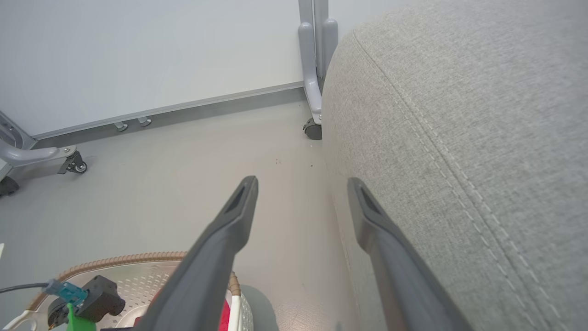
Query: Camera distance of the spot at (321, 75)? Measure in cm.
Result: Around 67.4 cm.
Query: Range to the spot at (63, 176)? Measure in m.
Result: 0.672 m, roughly.
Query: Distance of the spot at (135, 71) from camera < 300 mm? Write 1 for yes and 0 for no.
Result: 0
